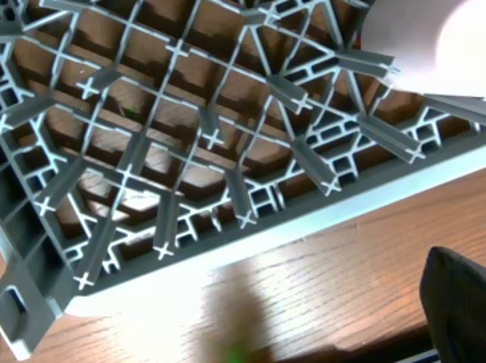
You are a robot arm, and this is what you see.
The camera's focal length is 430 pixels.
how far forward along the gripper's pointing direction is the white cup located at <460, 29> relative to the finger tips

approx. 14.8 cm

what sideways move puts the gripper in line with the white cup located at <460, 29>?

right 13.0 cm

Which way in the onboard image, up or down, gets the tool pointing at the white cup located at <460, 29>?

up

